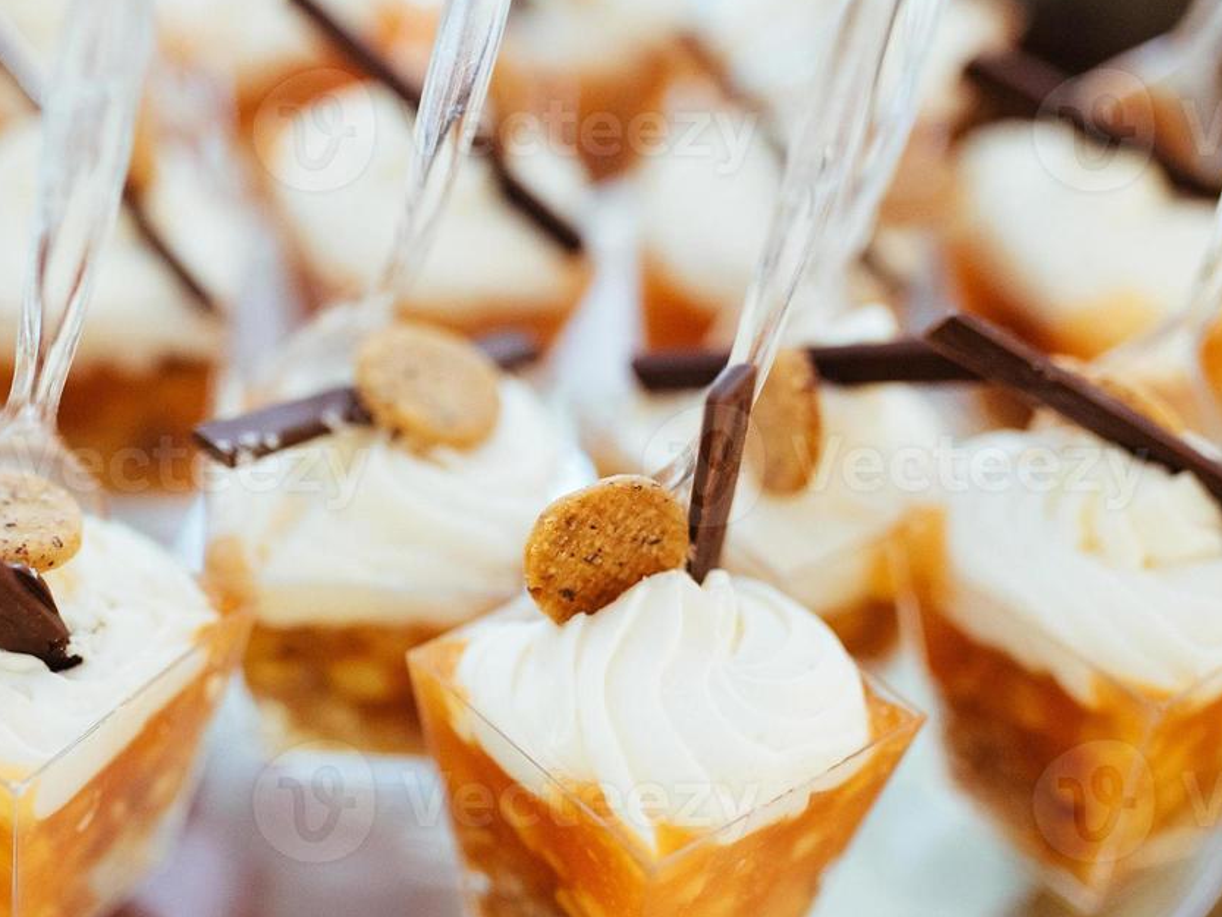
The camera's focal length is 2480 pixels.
Please tell me the depth of the square plastic cup at x=630, y=889 as seen from the camera. Use a full sentence.
Answer:
The distance from the camera to the square plastic cup at x=630, y=889 comes out to 26.5cm.
how long is the white cream swirl at x=672, y=700
Use a full sentence.
Answer:
From one end to the other, the white cream swirl at x=672, y=700 is roughly 4.5cm.
Measure the straight-line distance from the square plastic cup at x=630, y=889 to the clear plastic spoon at x=74, y=181. Use a full sentence.
Answer:
Measured in 3D, the distance from the square plastic cup at x=630, y=889 to the clear plastic spoon at x=74, y=181 is 9.9cm.
How far is the clear plastic spoon at x=74, y=181 from where the picture was taken? Use a full sentence.
Answer:
The photo places the clear plastic spoon at x=74, y=181 at a depth of 27.6cm.
Can u tell how long the round cookie garnish at x=603, y=545 is
Use a full sentence.
Answer:
Based on the photo, the length of the round cookie garnish at x=603, y=545 is estimated at 1.9cm.
